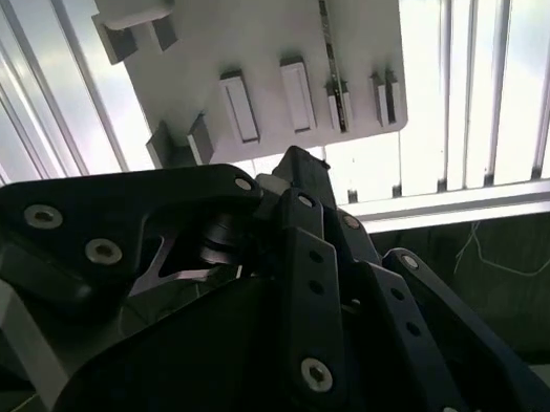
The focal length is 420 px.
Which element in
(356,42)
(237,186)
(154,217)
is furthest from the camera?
(356,42)

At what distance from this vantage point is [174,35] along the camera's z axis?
0.30m

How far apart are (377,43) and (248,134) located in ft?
0.39

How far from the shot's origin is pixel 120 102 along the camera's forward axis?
1.114 feet

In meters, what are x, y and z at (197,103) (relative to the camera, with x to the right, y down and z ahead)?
(-0.061, -0.082, 0.329)

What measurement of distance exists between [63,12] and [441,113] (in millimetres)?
302

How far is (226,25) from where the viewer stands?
295 millimetres

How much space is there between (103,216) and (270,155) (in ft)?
0.90

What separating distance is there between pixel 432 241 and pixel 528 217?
310mm

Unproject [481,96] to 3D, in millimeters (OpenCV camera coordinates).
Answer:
(163, -86, 325)

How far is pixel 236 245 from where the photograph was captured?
115mm

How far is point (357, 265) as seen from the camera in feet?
0.35

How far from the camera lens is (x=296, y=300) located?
0.259 feet

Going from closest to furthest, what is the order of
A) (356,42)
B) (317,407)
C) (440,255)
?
(317,407) < (356,42) < (440,255)

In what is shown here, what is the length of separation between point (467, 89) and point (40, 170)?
377 millimetres

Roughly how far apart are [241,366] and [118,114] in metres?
0.32

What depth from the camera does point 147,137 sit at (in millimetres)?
356

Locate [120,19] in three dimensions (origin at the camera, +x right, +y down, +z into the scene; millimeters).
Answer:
(-64, -78, 169)

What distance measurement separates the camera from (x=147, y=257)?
3.86 inches

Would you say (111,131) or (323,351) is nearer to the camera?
(323,351)

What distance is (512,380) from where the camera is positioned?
0.289 feet

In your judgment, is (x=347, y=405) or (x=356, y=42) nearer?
(x=347, y=405)

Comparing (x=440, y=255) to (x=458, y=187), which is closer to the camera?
(x=458, y=187)
